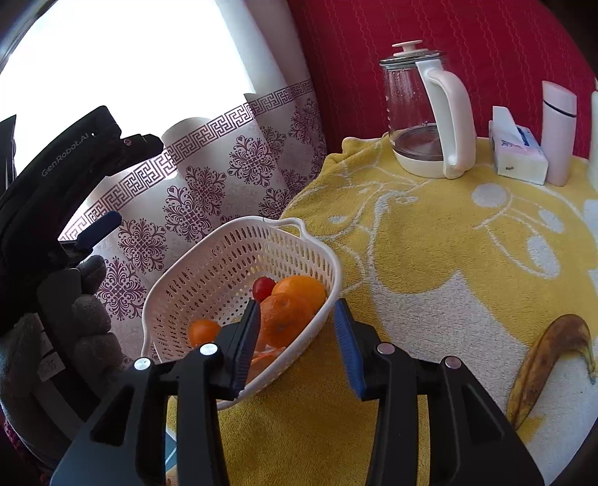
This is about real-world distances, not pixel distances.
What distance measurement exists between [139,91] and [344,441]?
0.653 m

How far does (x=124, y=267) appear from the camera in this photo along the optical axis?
0.331 meters

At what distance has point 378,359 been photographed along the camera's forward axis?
72 millimetres

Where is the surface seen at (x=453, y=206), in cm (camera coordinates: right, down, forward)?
(19.3, -4.9, 23.3)

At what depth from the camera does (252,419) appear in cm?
14.8

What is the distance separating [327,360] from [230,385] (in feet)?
0.425

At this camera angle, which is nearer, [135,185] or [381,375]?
[381,375]

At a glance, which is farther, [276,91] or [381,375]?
[276,91]

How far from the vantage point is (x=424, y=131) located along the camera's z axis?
0.268 metres

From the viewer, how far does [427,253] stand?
0.210 m

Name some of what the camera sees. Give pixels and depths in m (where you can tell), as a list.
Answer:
- glass kettle (426, 111)
- white perforated basket (209, 269): 0.250 m
- yellow towel (429, 261): 0.204 m
- browned banana (545, 359)
- red tomato (263, 286): 0.231 m
- pink flask (558, 131)

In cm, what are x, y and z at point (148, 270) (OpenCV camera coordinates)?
(-33.7, 5.4, 44.0)

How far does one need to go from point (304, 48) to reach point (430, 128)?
0.727 meters

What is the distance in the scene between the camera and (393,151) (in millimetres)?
367

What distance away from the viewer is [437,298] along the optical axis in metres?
0.176

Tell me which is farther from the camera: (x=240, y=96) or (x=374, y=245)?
(x=240, y=96)

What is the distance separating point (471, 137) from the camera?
0.188 m

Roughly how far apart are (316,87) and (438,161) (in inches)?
27.02
